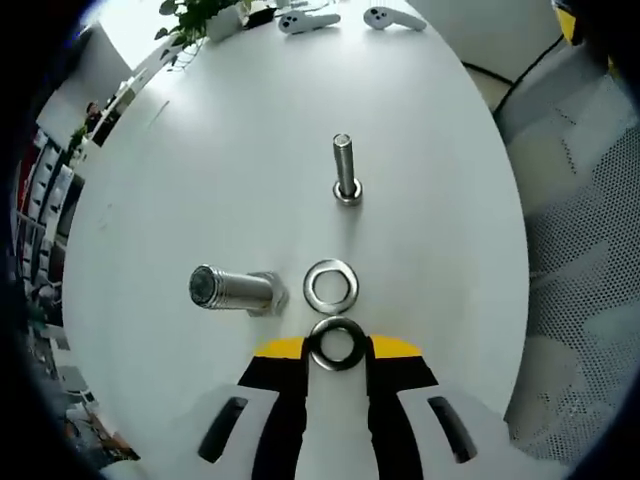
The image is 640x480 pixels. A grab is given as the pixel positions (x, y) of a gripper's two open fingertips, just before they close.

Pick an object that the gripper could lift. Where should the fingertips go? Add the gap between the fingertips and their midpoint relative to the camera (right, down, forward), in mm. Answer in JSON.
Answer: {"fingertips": [[306, 184], [383, 163]], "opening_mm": 49, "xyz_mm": [7, -42, 123]}

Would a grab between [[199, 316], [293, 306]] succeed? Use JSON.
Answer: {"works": true}

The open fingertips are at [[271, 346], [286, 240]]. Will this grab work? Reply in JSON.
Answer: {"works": false, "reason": "misses"}

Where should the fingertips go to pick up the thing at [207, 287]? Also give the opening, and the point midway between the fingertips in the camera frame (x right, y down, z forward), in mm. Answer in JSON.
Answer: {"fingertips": [[229, 256], [231, 329]], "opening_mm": 41, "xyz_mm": [-58, 27, 104]}

